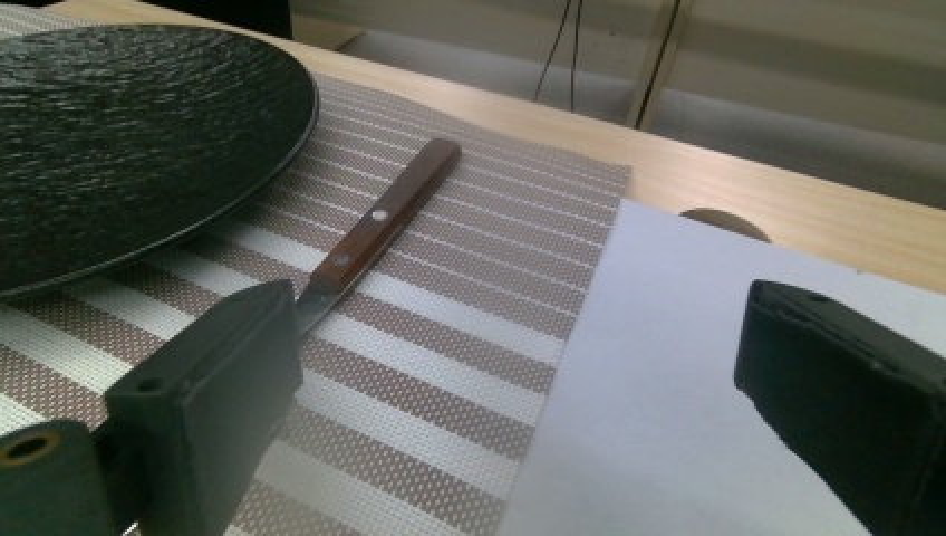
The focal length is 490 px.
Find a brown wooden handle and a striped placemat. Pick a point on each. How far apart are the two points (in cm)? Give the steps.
Brown wooden handle: pixel (418, 182), depth ≈ 20.9 cm
Striped placemat: pixel (391, 461), depth ≈ 13.2 cm
Gap across the image ≈ 9.0 cm
Depth gap = 20.9 - 13.2 = 7.7 cm
Distance = √(gap across the image² + depth gap²) = √(9.0² + 7.7²) = 11.8 cm
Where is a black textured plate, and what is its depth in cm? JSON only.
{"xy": [159, 117], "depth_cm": 23.4}
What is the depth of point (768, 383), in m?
0.09
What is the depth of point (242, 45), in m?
0.26
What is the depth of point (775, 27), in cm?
107.3
